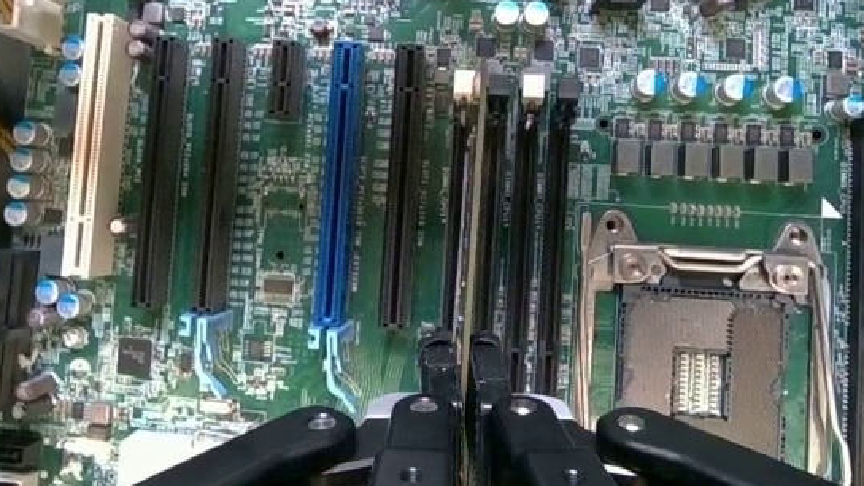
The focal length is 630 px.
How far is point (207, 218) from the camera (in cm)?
20.0
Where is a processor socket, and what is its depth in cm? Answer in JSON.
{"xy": [696, 350], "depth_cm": 19.1}
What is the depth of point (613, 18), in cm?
20.3
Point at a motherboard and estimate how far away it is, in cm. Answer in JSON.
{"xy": [267, 223], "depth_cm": 20.8}
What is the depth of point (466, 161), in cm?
20.0
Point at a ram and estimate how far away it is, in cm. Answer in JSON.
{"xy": [462, 207], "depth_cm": 19.9}
